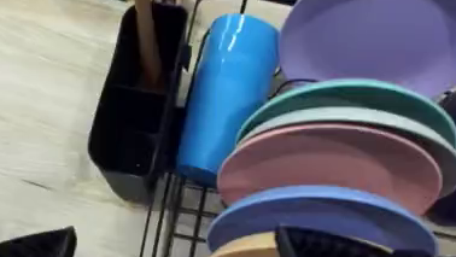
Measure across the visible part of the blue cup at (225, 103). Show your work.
Real size ≈ 15.9 cm
Endpoints: (201, 182), (252, 17)
Size in pixels = √((252 - 201)² + (182 - 17)²) = 173 px
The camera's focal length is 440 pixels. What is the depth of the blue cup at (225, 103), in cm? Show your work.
Depth = focal length × real size / size in pixels = 440 × 15.9 / 173 = 40.4 cm
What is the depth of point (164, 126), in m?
0.35
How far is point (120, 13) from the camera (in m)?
0.52
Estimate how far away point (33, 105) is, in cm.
48.4
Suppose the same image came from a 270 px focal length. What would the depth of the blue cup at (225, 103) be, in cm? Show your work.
Depth = focal length × real size / size in pixels = 270 × 15.9 / 173 = 24.8 cm
